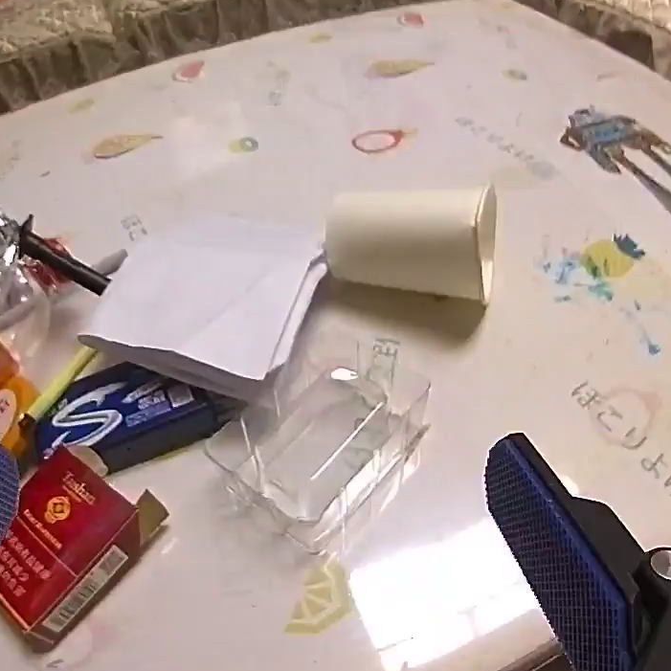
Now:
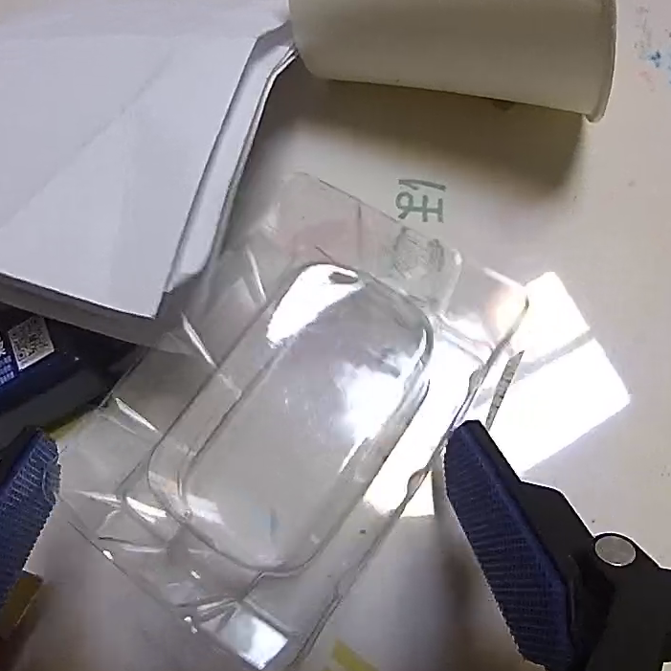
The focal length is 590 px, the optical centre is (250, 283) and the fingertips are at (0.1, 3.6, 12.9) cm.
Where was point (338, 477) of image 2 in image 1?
[341, 479]
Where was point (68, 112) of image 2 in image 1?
[214, 285]
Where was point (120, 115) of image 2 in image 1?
[245, 293]
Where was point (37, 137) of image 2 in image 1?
[197, 295]
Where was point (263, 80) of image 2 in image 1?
[313, 281]
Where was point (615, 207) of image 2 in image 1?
[496, 354]
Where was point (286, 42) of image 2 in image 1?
[324, 262]
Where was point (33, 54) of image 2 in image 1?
[189, 251]
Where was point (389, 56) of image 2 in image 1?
[375, 271]
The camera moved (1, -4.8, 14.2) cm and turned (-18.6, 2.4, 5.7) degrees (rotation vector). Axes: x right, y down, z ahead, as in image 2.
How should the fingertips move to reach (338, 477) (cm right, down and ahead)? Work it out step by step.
In image 1: (341, 479)
Lens distortion: small
Corrected for the turn = (341, 479) rotated by (18.6, -2.4, -5.7) degrees = (321, 272)
Parallax in y = 272 − 477 = -205 px
Pixels from centre = 272 − 283 = -11 px
Depth = (focal length × move down − pixels from centre × move ahead) / parallax = (590 × (-4.8) − (-11) × 14.2) / (-205) = (-2832 − (-156.2)) / (-205) = -2675.8 / (-205) = 13.1 cm
Right of the camera ≈ 2.0 cm
Down from the camera ≈ 4.5 cm
From the fingertips = (right, down, depth) − fingertips = (2.0, 4.5, 13.1) − (0.1, 3.6, 12.9) = (1.9, 0.9, 0.2) cm
Between the fingers? yes
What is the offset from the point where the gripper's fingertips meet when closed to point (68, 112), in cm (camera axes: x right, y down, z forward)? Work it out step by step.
In image 1: (214, 285)
Lens distortion: too large to triangulate
Estimated depth ≈ 13.8 cm
Right of the camera ≈ -4.5 cm
Down from the camera ≈ -4.3 cm
From the fingertips = (right, down, depth) − fingertips = (-4.5, -4.3, 13.8) − (0.1, 3.6, 12.9) = (-4.6, -7.9, 0.9) cm
Between the fingers? no
